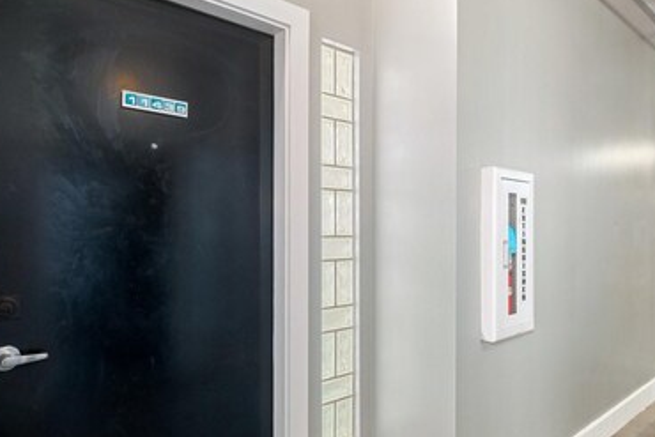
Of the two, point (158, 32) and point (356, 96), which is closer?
point (158, 32)

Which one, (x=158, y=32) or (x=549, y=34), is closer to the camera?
(x=158, y=32)

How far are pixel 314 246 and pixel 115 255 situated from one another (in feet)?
2.61

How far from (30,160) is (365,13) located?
160 cm

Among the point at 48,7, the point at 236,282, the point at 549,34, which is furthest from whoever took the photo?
the point at 549,34

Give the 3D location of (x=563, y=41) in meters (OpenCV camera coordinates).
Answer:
(1.39, -1.03, 2.60)

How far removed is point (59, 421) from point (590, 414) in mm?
2924

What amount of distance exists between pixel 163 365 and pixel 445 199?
131 centimetres

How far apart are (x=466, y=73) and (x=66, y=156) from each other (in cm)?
157

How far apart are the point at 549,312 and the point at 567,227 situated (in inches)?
20.5

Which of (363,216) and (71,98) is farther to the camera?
(363,216)

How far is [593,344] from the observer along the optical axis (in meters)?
2.87

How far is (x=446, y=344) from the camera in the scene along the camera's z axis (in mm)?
1977

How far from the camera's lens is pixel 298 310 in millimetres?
2038

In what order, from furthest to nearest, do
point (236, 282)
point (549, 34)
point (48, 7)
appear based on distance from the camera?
1. point (549, 34)
2. point (236, 282)
3. point (48, 7)

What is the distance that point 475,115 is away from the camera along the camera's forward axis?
2045 mm

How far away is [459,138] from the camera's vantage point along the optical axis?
6.45 feet

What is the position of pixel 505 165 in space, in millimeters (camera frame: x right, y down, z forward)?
(880, -259, 2198)

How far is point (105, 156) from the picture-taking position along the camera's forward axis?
1.69 meters

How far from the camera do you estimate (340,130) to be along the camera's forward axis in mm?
2221

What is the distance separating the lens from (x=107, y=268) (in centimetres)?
169

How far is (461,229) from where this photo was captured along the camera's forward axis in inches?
78.4

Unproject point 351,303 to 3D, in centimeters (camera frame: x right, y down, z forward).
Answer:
(13, 42, 226)
